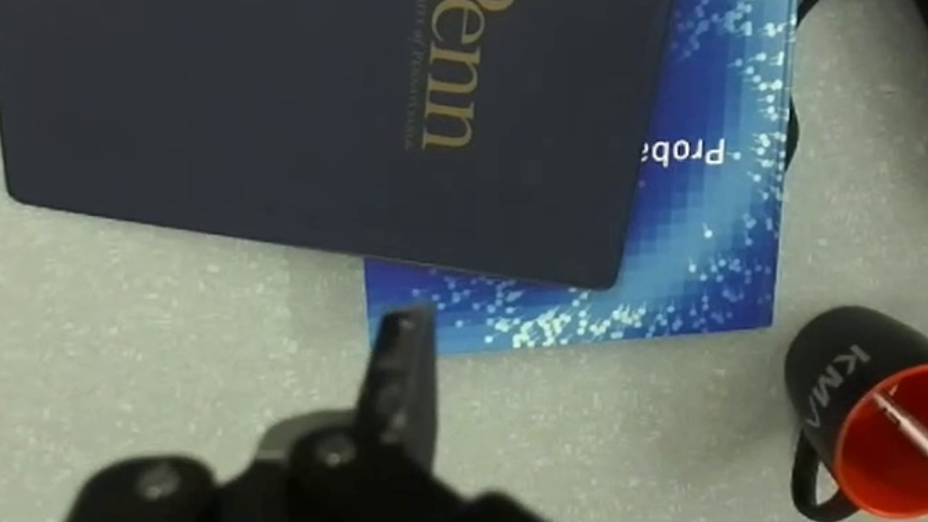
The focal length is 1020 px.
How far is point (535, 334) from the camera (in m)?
0.51
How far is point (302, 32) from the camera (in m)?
0.43
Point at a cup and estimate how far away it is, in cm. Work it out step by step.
Position in the image: (859, 355)
Edge pixels: (879, 313), (891, 519)
Apparent size = √((891 − 879)² + (519 − 313)²) = 206 px
Actual size ≈ 10.6 cm
Depth = focal length × actual size ÷ apparent size = 1020 × 10.6 ÷ 206 = 52.5 cm
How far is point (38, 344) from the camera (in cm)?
52.2
